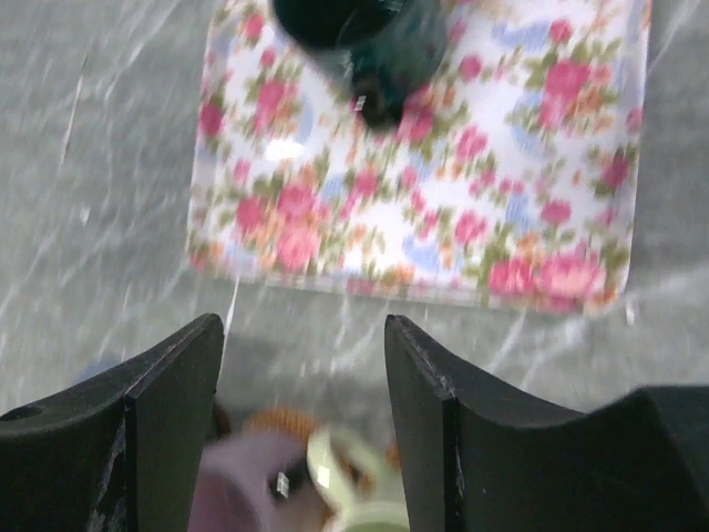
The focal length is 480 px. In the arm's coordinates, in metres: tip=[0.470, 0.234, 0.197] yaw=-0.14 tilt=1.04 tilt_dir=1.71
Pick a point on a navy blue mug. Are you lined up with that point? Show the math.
Navy blue mug: pixel (372, 41)
Where the gripper would land if it went straight down: (432, 320)
Gap right in the image ≈ -0.006 m
Gap up in the image ≈ 0.142 m
Image right, in the arm's axes = (cos(yaw), sin(yaw)) = (cos(-0.14), sin(-0.14)) = (0.990, -0.140)
Image up, in the arm's axes = (-sin(yaw), cos(yaw)) = (0.140, 0.990)
Move = gap right × image right + gap up × image up = -0.006 × (0.990, -0.140) + 0.142 × (0.140, 0.990) = (0.014, 0.141) m
Goal = tip + move = (0.470, 0.234) + (0.014, 0.141) = (0.484, 0.375) m
Distance to move = √(0.014² + 0.141²) = 0.142 m
Lined up (within 0.02 m)? 0.142 ≥ 0.02, so no
